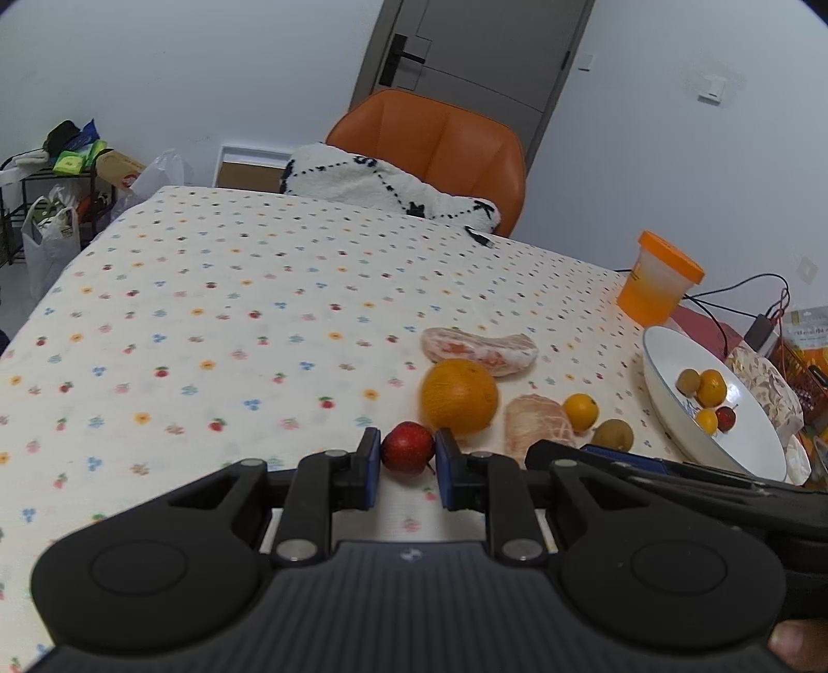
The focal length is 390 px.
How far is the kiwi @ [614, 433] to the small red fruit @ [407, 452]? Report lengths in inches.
5.5 in
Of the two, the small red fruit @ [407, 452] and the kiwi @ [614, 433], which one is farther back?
The kiwi
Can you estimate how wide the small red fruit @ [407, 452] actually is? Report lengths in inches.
0.7 in
